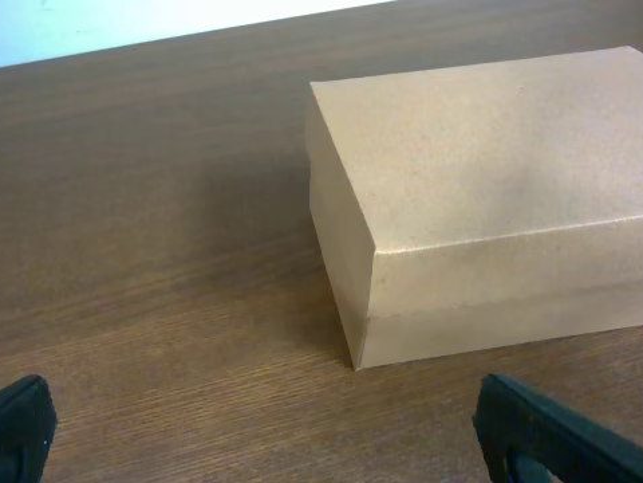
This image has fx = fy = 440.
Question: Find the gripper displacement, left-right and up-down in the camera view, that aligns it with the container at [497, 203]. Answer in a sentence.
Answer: Aiming the tool tip at the container without moving forward requires 9 centimeters to the right and 1 centimeter up.

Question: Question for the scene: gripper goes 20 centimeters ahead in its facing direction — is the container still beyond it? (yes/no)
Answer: No

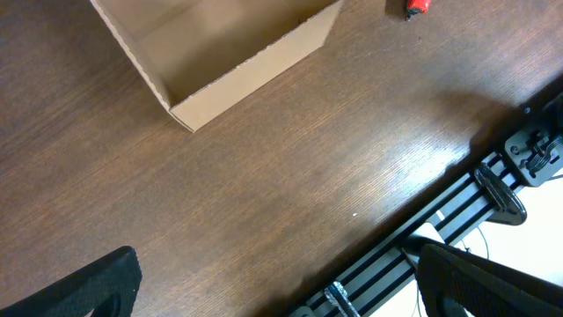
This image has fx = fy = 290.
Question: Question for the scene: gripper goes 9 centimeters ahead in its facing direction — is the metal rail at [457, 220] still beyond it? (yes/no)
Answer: Yes

